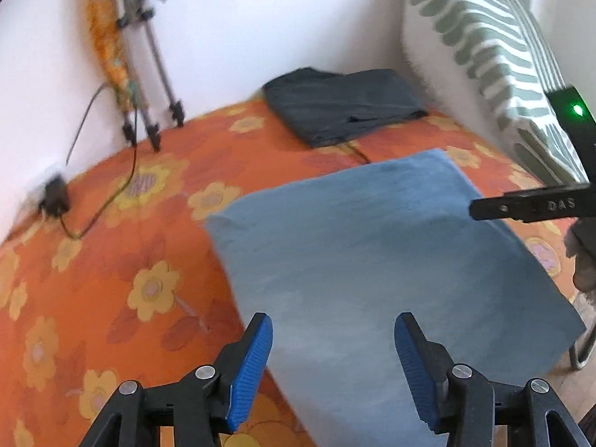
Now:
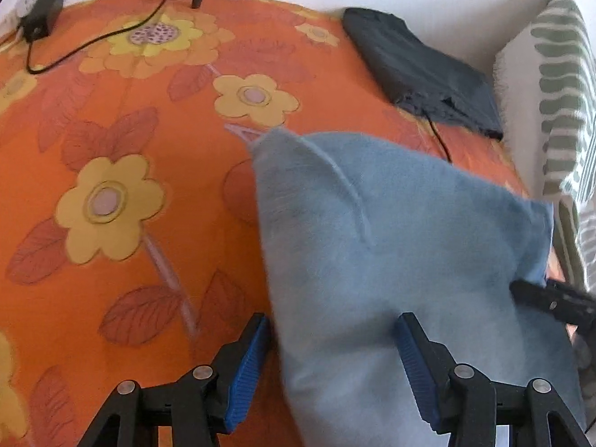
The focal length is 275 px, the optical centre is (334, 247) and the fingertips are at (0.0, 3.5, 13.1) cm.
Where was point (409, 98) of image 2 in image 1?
[319, 137]
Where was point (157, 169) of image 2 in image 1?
[173, 264]
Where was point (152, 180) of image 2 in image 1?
[172, 270]
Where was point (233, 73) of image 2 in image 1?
[196, 190]
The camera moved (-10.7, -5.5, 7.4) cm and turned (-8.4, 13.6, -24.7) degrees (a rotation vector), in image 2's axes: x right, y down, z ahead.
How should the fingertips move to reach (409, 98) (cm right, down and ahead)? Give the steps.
Match in image 1: (319, 137)
Lens distortion: too large to triangulate
Estimated depth ≈ 26.8 cm
Right of the camera ≈ 8.5 cm
Down from the camera ≈ -16.8 cm
From the fingertips = (right, down, depth) - fingertips = (8.5, -16.8, 26.8) - (0.0, 3.5, 13.1) = (8.5, -20.3, 13.7) cm
Would the fingertips close on that exact spot? no
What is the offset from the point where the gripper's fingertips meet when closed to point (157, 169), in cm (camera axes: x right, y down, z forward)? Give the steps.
Match in image 1: (173, 264)
Lens distortion: too large to triangulate
Estimated depth ≈ 12.8 cm
Right of the camera ≈ -10.0 cm
Down from the camera ≈ -4.4 cm
From the fingertips = (right, down, depth) - fingertips = (-10.0, -4.4, 12.8) - (0.0, 3.5, 13.1) = (-10.0, -7.9, -0.3) cm
Would the fingertips close on that exact spot? no
